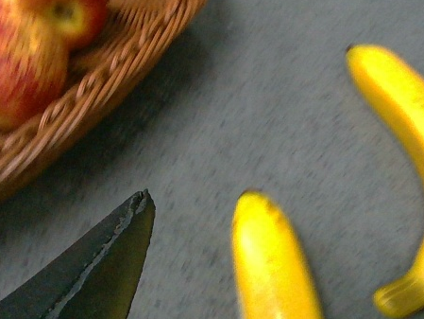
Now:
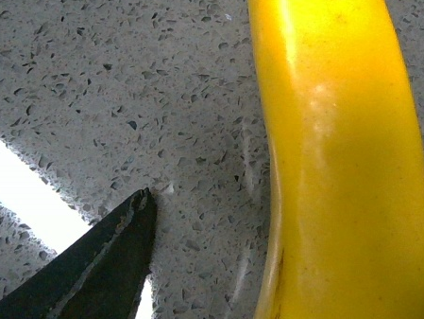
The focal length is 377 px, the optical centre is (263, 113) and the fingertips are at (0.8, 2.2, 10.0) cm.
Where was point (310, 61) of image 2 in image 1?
[261, 297]
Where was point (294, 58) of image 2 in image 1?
[253, 295]
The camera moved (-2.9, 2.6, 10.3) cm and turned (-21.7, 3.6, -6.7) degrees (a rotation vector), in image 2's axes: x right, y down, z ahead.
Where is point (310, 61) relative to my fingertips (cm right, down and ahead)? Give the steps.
In image 1: (261, 297)
Lens distortion: small
With the camera's turn undone = (261, 297) rotated by (21.7, -3.6, 6.7) degrees = (227, 139)
Disparity in x = 227 - 310 = -83 px
Pixels from centre = 227 - 263 = -36 px
Depth = (focal length * move right - pixels from centre * move ahead) / disparity = (377 * (-2.9) - (-36) * 10.3) / (-83) = (-1093.3 - (-370.8)) / (-83) = -722.5 / (-83) = 8.7 cm
Right of the camera = (x - centre x) * depth / focal length = (310 - 263) * 8.7 / 377 = 1.1 cm
Down from the camera = (y - centre y) * depth / focal length = (61 - 113) * 8.7 / 377 = -1.2 cm
Offset = (right, down, depth) - fingertips = (1.1, -1.2, 8.7) - (0.8, 2.2, 10.0) = (0.3, -3.4, -1.3) cm
Between the fingers? no
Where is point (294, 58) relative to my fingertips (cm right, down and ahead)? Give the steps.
In image 1: (253, 295)
Lens distortion: small
With the camera's turn undone = (253, 295) rotated by (21.7, -3.6, 6.7) degrees = (220, 137)
Disparity in y = 137 - 58 = 79 px
Pixels from centre = 137 - 113 = 24 px
Depth = (focal length * move down - pixels from centre * move ahead) / disparity = (377 * 2.6 - 24 * 10.3) / 79 = (980.2 - 247.2) / 79 = 733 / 79 = 9.3 cm
Right of the camera = (x - centre x) * depth / focal length = (294 - 263) * 9.3 / 377 = 0.8 cm
Down from the camera = (y - centre y) * depth / focal length = (58 - 113) * 9.3 / 377 = -1.4 cm
Offset = (right, down, depth) - fingertips = (0.8, -1.4, 9.3) - (0.8, 2.2, 10.0) = (0.0, -3.6, -0.7) cm
Between the fingers? no
